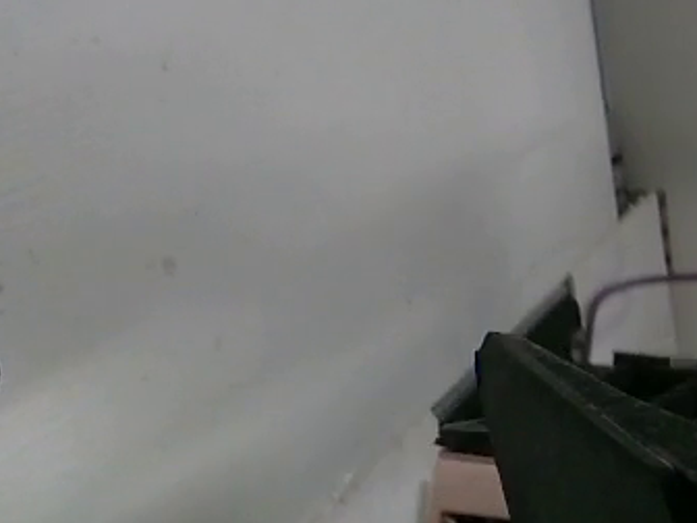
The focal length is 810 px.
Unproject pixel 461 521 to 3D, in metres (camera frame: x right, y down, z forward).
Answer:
(0.024, 0.057, 0.180)

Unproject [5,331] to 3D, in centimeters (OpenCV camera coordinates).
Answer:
(-12.3, 2.5, 28.1)

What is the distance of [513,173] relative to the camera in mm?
576

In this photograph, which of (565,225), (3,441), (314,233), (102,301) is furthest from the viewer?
(565,225)

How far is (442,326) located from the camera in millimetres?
511

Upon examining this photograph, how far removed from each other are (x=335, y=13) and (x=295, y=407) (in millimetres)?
203

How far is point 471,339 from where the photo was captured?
54.0 cm

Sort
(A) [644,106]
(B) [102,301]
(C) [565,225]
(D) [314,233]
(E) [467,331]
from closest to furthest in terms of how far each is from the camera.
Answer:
(B) [102,301] < (D) [314,233] < (E) [467,331] < (C) [565,225] < (A) [644,106]

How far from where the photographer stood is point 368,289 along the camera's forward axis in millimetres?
450

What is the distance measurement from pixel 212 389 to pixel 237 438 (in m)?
0.030

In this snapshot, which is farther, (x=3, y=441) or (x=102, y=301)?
(x=102, y=301)

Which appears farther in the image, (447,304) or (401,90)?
(447,304)

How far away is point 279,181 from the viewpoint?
1.283ft

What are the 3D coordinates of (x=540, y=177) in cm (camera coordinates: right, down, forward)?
(13.9, -6.2, 61.1)

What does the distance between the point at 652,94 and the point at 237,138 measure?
511mm

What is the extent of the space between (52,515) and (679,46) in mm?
648

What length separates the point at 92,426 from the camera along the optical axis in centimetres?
31.2

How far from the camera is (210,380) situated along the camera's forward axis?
36.0cm

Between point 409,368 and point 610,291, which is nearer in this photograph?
point 409,368

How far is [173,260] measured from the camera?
342 mm

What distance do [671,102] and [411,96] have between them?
37.3 centimetres

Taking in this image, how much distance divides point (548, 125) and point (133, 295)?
15.43 inches

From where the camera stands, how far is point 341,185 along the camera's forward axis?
42.9 cm
